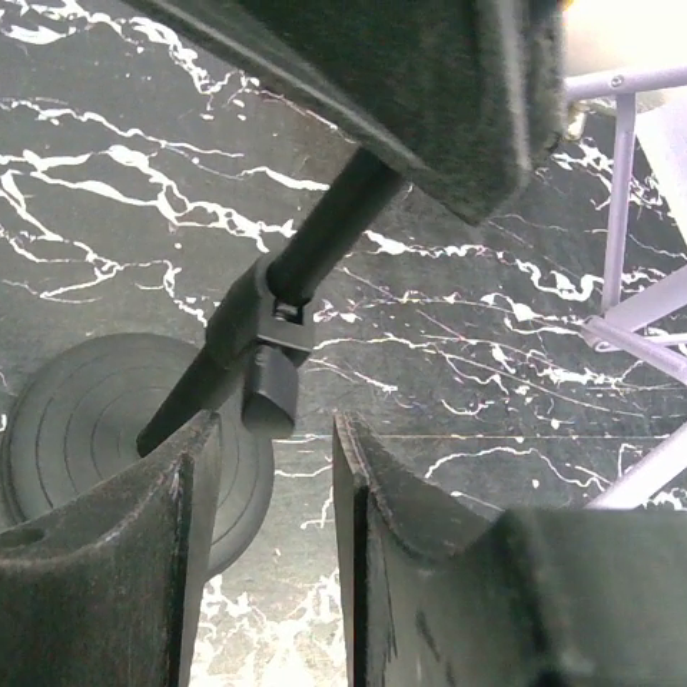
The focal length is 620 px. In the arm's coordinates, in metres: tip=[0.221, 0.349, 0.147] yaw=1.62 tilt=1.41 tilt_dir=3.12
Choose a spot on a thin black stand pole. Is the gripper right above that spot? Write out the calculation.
Thin black stand pole: pixel (365, 186)
Where the gripper would land: (273, 423)
Offset right in the image ≈ -0.006 m (as if seen from straight overhead; perspective puts the point's pixel right of the landing spot)
Offset up in the image ≈ 0.027 m
Image right, in the arm's axes = (cos(yaw), sin(yaw)) = (cos(1.62), sin(1.62)) = (-0.049, 0.999)
Image up, in the arm's axes = (-sin(yaw), cos(yaw)) = (-0.999, -0.049)
Move = offset right * image right + offset up * image up = -0.006 * (-0.049, 0.999) + 0.027 * (-0.999, -0.049) = (-0.027, -0.007) m
New position = tip + move = (0.221, 0.349) + (-0.027, -0.007) = (0.194, 0.342) m
Length of the move = sqrt((-0.027)^2 + (-0.007)^2) = 0.028 m
Lined up (within 0.02 m)? 0.028 >= 0.02, so no
